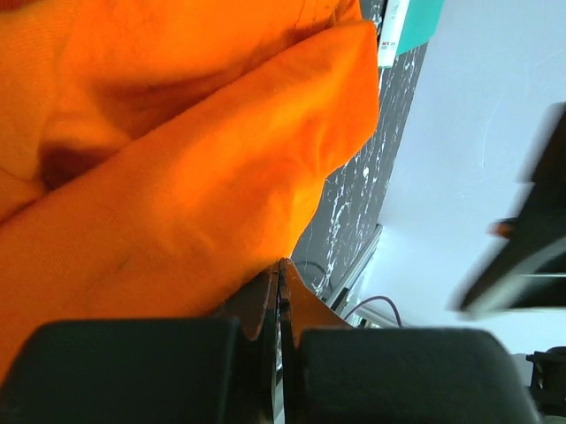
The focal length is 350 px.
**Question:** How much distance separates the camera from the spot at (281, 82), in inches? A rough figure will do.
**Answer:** 6 in

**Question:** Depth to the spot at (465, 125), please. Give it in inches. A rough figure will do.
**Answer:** 24 in

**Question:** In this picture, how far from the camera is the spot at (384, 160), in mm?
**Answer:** 562 mm

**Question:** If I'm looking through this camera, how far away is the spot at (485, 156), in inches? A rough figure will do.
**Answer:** 25 in

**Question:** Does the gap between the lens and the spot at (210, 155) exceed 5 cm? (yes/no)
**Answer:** yes

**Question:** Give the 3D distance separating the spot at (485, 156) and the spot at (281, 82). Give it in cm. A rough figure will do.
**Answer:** 62 cm

